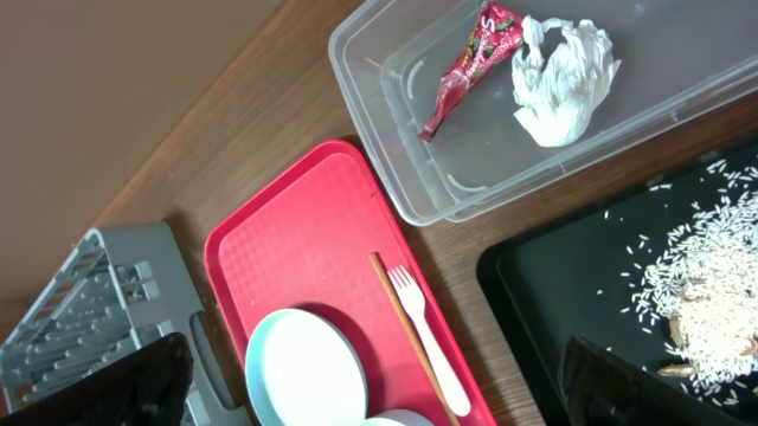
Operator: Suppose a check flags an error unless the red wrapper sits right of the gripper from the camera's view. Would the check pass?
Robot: Yes.
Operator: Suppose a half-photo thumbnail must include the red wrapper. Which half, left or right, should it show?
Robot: Right.
